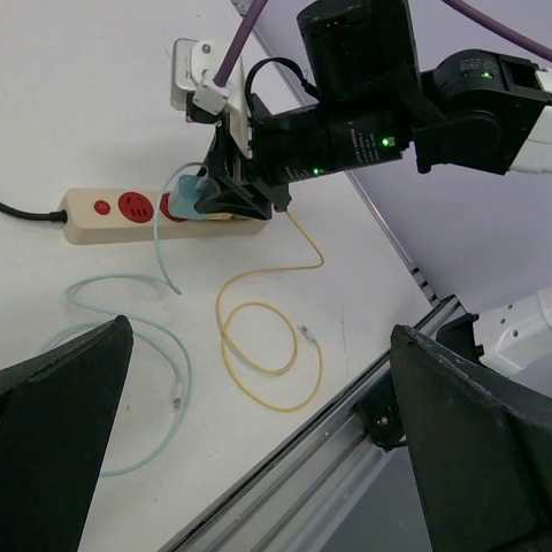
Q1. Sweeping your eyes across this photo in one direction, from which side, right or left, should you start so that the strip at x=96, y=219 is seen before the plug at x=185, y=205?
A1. left

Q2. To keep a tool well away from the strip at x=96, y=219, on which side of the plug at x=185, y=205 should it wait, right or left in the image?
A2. right

